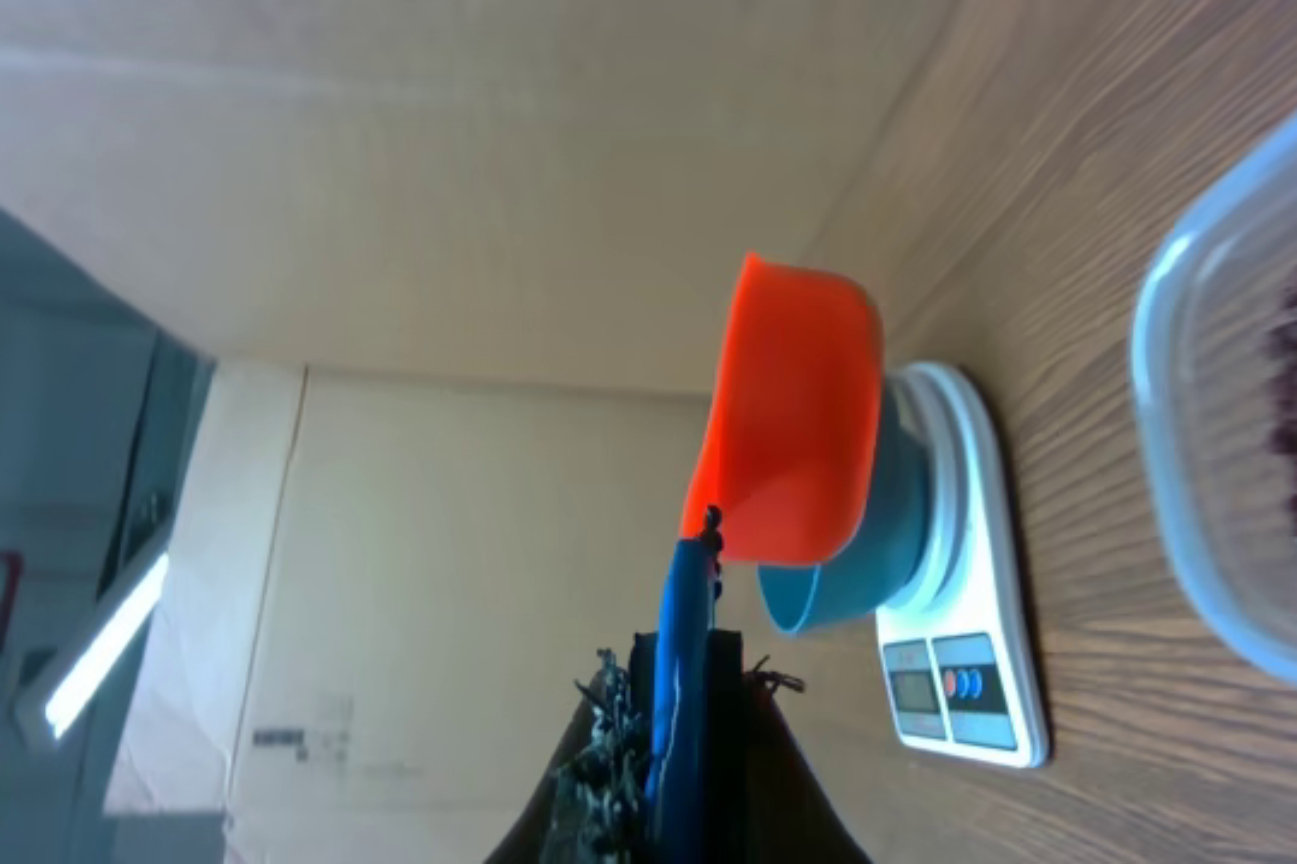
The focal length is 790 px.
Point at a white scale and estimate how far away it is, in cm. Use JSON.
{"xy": [956, 651], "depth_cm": 41.2}
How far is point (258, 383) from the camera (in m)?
1.169
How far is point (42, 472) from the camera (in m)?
2.723
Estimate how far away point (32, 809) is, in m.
2.533
